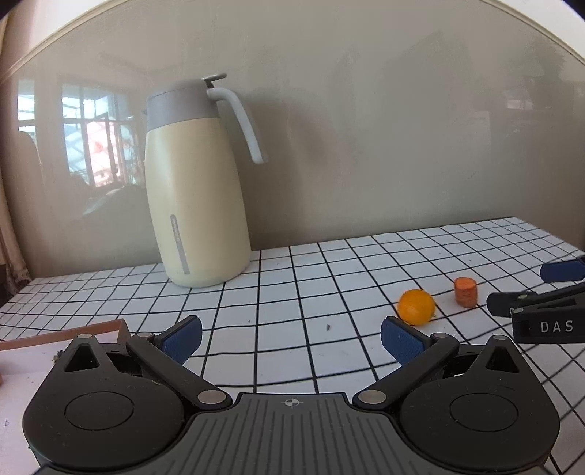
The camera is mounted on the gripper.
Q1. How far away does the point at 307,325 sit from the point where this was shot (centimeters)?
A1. Approx. 26.1 cm.

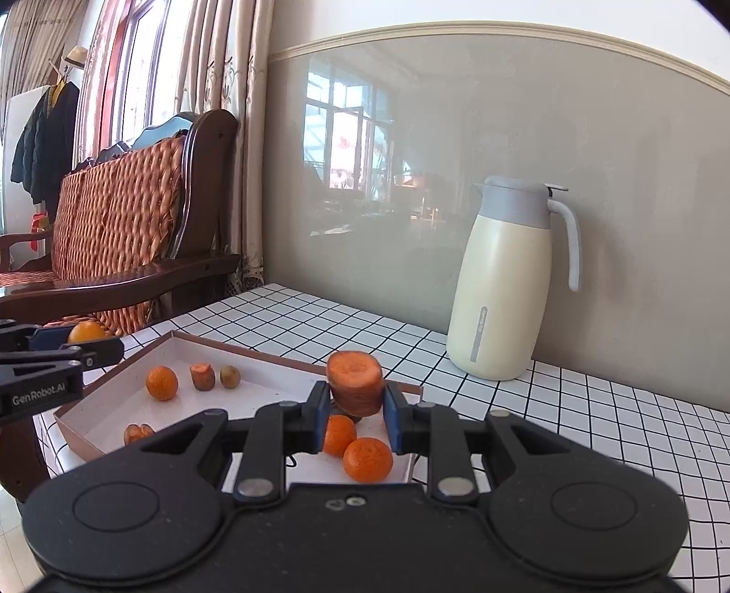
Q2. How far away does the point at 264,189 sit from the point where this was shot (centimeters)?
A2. Approx. 75.3 cm.

